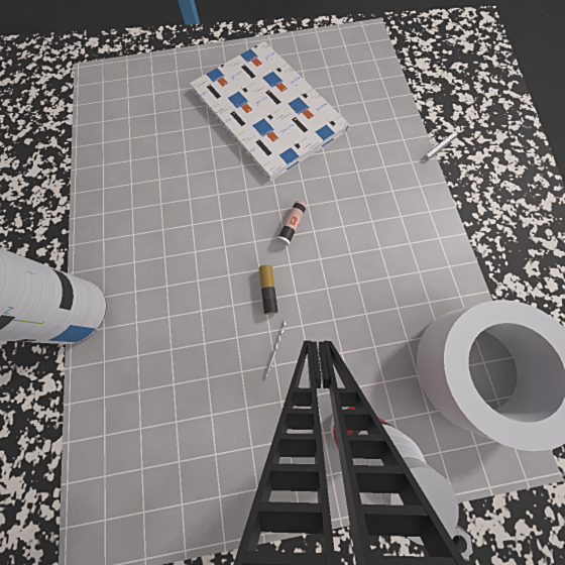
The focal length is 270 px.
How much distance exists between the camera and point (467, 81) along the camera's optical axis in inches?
14.11

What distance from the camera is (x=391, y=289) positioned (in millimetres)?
286

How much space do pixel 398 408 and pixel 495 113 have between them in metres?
0.380

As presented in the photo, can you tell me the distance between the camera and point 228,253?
0.981 feet

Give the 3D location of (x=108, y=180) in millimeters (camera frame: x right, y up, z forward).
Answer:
(-209, 123, 326)

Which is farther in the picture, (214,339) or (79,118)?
(79,118)

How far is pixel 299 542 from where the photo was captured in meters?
0.230

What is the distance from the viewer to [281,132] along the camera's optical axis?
32.7 cm

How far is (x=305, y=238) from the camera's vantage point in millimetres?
302

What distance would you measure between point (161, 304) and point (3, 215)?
0.738 feet

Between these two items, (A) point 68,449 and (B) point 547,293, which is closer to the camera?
(A) point 68,449

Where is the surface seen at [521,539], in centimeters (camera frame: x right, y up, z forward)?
(20.1, -21.6, 22.8)

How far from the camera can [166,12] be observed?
4.396 feet

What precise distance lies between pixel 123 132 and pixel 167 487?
0.399 meters

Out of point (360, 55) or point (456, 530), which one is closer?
point (456, 530)

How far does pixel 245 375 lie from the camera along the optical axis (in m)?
0.265

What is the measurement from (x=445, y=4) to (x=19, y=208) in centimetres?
196.0
